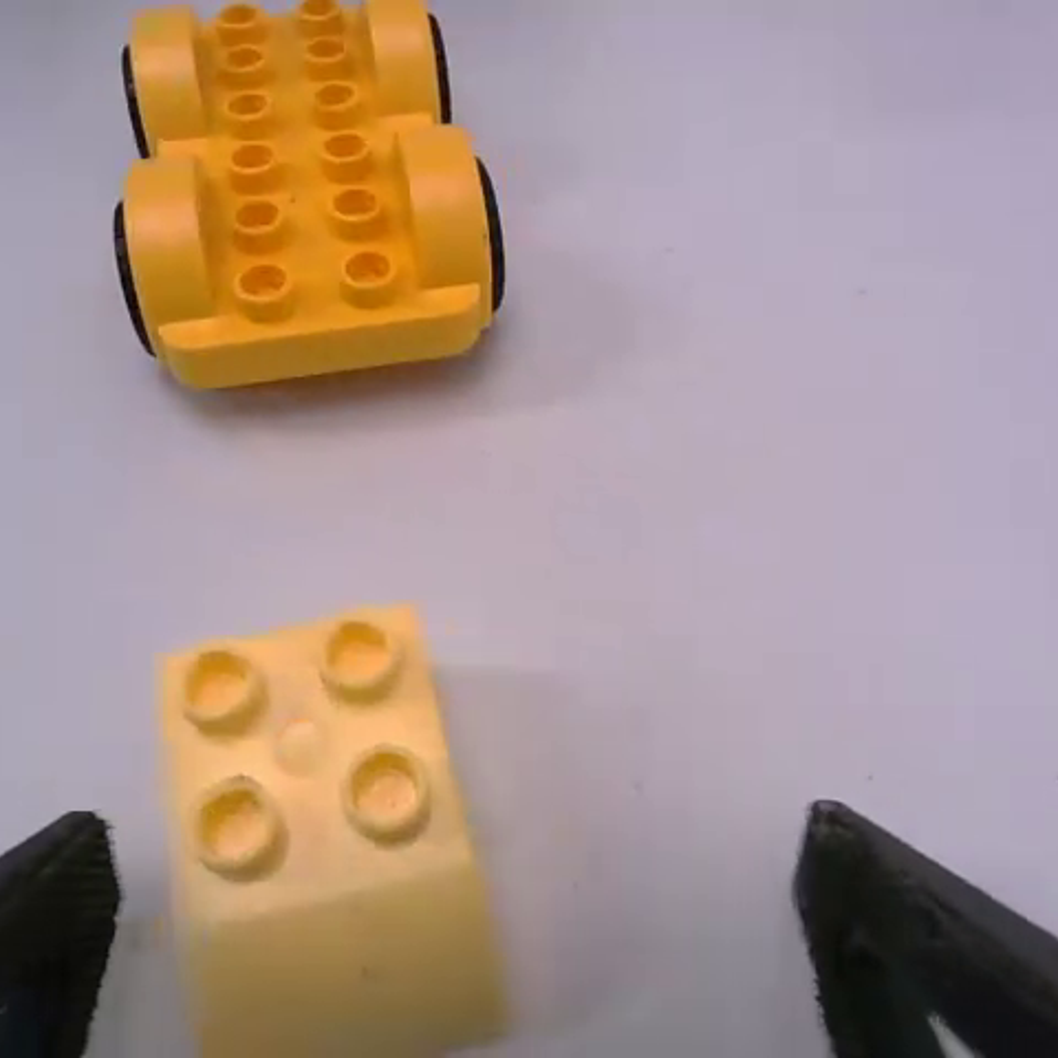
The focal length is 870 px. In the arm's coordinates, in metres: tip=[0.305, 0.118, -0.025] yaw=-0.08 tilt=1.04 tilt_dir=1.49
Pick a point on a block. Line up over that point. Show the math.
Block: pixel (318, 827)
Spot straight below the gripper: (454, 856)
Error right in the picture ≈ -0.014 m
Error up in the picture ≈ 0.002 m
Picture right, in the arm's axes = (cos(yaw), sin(yaw)) = (cos(-0.08), sin(-0.08)) = (0.997, -0.080)
Picture up, in the arm's axes = (-sin(yaw), cos(yaw)) = (0.080, 0.997)
Move = error right * picture right + error up * picture up = -0.014 * (0.997, -0.080) + 0.002 * (0.080, 0.997) = (-0.014, 0.003) m
Goal = tip + move = (0.305, 0.118) + (-0.014, 0.003) = (0.291, 0.121) m
Length of the move = sqrt((-0.014)^2 + 0.003^2) = 0.014 m
Lined up already (within 0.02 m)? 0.014 < 0.02, so yes
